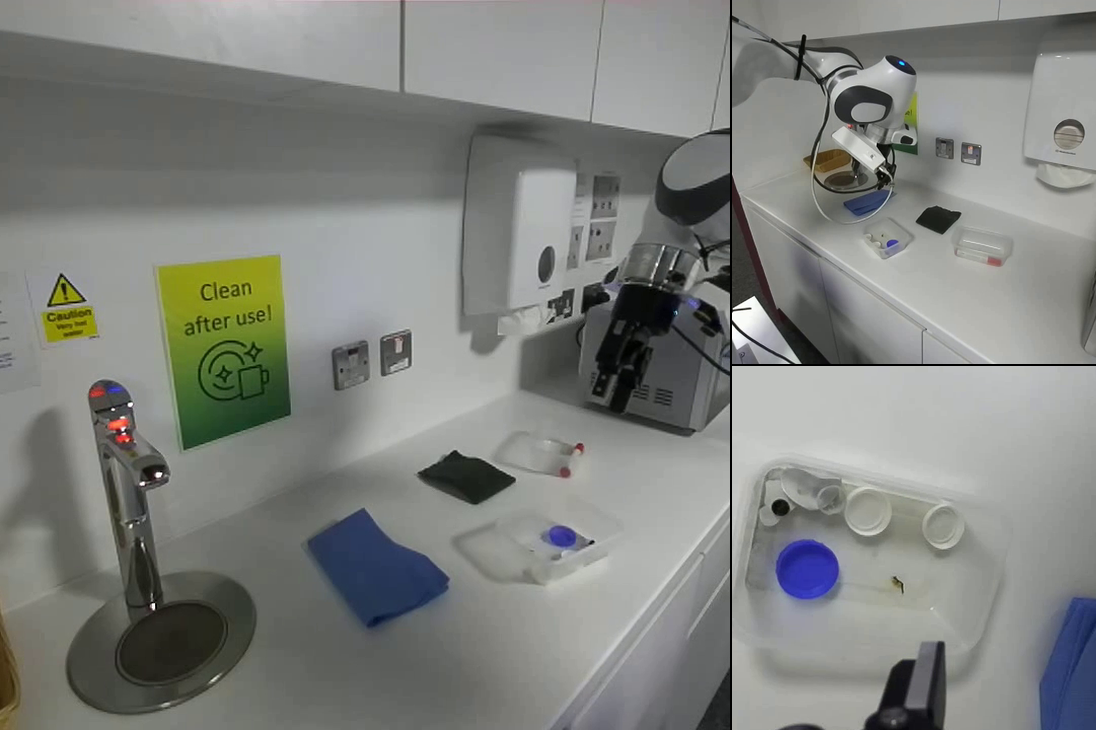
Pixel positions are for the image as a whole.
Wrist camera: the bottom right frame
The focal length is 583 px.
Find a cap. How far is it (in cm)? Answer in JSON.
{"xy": [808, 569], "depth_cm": 38.3}
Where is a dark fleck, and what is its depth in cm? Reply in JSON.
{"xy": [898, 584], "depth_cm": 42.4}
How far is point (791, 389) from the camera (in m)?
0.34
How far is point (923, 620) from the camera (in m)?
0.45
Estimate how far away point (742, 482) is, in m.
0.35
